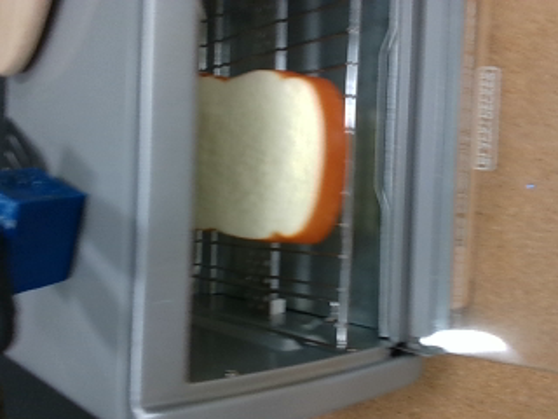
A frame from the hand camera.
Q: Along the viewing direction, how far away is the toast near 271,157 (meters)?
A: Approx. 0.308 meters.
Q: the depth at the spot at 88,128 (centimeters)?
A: Approx. 27.3 centimeters.
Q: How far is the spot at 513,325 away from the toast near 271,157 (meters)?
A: Approx. 0.203 meters.
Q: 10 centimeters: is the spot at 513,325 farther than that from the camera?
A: Yes.
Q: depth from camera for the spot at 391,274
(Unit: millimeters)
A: Approx. 332 millimeters.
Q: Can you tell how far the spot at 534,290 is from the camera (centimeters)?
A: Approx. 35.4 centimeters.
